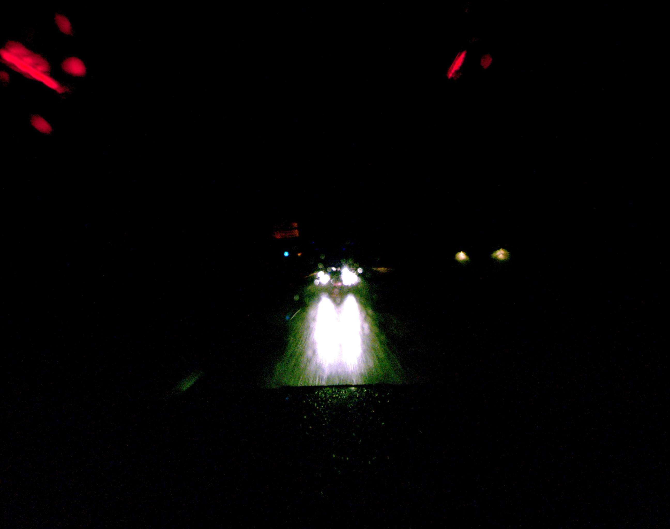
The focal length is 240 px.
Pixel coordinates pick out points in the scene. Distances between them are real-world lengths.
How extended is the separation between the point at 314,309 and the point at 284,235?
9.10m

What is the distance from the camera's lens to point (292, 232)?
55.0 ft

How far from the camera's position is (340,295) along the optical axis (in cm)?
1287

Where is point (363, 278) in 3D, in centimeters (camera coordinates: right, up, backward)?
(303, -132, -2650)

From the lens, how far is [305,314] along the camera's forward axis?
808 centimetres

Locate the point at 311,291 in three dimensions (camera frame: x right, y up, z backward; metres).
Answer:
(-1.64, -1.61, -15.68)

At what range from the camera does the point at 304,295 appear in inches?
532

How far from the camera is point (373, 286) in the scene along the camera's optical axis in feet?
58.2

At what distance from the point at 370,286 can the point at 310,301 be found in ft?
25.0

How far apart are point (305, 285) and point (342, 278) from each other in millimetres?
6113

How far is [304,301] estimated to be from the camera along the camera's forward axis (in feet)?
36.7

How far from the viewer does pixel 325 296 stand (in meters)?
13.2

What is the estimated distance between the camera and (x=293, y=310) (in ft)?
29.1

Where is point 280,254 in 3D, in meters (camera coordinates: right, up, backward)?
(-12.64, 2.78, -53.48)

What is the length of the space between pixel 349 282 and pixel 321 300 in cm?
379

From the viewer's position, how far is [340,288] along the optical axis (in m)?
16.5
